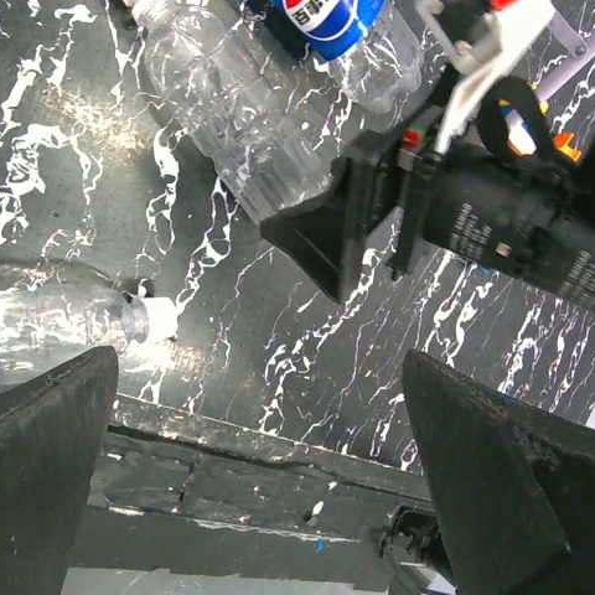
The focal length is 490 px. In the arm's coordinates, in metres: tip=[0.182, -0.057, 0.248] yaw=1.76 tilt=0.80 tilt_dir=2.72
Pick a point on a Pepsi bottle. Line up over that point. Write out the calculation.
Pepsi bottle: at (371, 52)
Going straight down, the gripper lands at: (94, 257)
Offset right in the image ~ 0.198 m
Offset up in the image ~ 0.147 m
Image right, in the arm's axes = (cos(yaw), sin(yaw)) = (cos(1.76), sin(1.76)) = (-0.188, 0.982)
Image up, in the arm's axes = (-sin(yaw), cos(yaw)) = (-0.982, -0.188)
Move = offset right * image right + offset up * image up = 0.198 * (-0.188, 0.982) + 0.147 * (-0.982, -0.188) = (-0.182, 0.167) m
New position = tip + move = (0.182, -0.057) + (-0.182, 0.167) = (0.000, 0.110) m
Length of the move = sqrt((-0.182)**2 + 0.167**2) = 0.247 m
Lined up already (within 0.02 m)? 0.247 >= 0.02, so no
